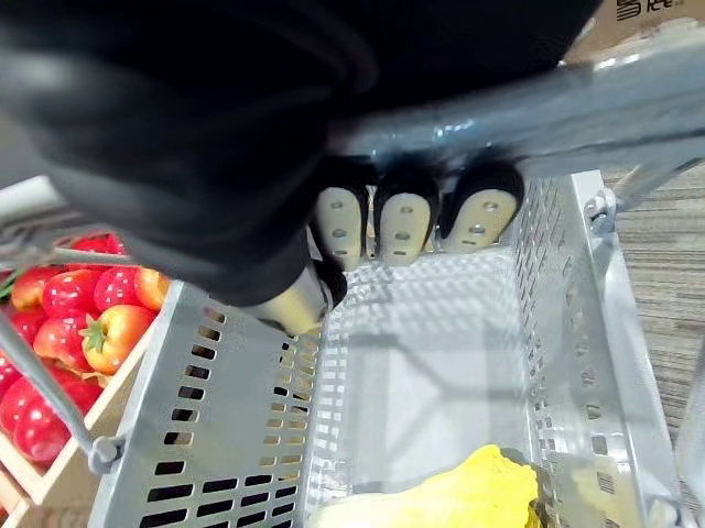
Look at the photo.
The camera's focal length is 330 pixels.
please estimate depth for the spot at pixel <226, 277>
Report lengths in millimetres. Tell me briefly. Around 73 mm.
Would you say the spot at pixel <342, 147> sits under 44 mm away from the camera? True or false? false
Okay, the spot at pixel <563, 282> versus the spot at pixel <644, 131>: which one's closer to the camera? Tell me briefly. The spot at pixel <644, 131> is in front.
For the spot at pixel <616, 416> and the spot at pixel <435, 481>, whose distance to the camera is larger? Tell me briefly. That would be the spot at pixel <435, 481>.
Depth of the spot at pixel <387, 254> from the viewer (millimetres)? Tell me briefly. 98 mm, roughly.
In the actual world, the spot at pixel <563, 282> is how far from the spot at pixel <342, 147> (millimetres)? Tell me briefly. That's roughly 144 mm.
